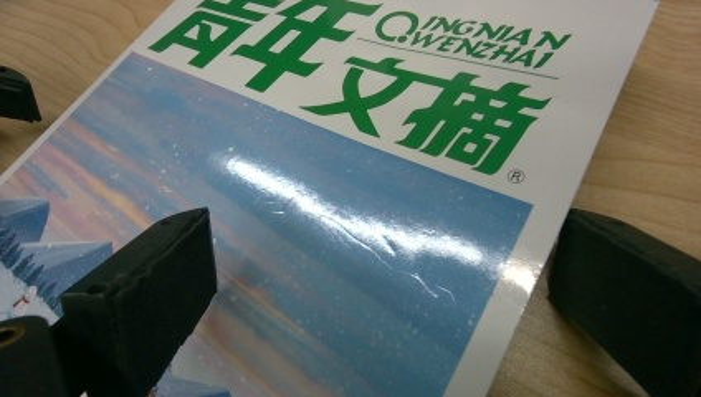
(1) How far away does the spot at column 660, row 344 sit from the point where this was shot? Report lengths in centimeters.
Solution: 6.1 centimeters
(2) From this vantage point, how far off is the spot at column 445, row 126? Report lengths in centimeters.
Solution: 10.3 centimeters
(3) Am I right that the spot at column 480, row 349 is closer to the camera than the spot at column 515, row 81, or not?
Solution: Yep
